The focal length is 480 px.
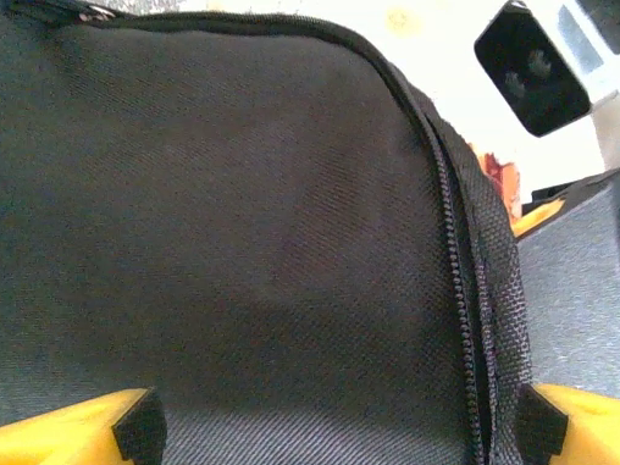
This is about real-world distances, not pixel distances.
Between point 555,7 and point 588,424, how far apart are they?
112 mm

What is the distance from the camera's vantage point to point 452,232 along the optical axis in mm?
116

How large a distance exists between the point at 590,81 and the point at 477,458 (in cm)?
10.7

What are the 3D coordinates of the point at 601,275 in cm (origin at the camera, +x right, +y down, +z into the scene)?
(6.7, 1.0, 10.5)

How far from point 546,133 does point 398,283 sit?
82 millimetres

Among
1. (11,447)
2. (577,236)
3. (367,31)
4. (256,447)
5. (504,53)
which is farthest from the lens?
(367,31)

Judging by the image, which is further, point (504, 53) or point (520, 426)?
point (504, 53)

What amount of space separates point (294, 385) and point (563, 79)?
0.119 meters

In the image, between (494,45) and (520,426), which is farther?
(494,45)

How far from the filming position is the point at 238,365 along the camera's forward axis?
133 millimetres

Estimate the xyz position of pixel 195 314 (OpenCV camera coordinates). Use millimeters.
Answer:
(-33, 24, 141)

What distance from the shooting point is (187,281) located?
14.4 cm

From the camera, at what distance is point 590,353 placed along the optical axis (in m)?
0.105

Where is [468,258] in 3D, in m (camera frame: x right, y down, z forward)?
(0.038, 0.006, 0.113)

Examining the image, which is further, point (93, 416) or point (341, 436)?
point (341, 436)

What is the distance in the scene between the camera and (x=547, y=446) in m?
0.080

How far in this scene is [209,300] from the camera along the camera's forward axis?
140 millimetres

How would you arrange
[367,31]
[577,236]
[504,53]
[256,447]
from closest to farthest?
[577,236]
[256,447]
[504,53]
[367,31]

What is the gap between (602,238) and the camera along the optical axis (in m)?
0.106

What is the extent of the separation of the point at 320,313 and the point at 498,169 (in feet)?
1.076

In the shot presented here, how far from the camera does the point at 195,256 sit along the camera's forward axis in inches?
5.75

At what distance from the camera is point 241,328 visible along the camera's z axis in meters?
0.134

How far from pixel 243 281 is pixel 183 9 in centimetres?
30.2
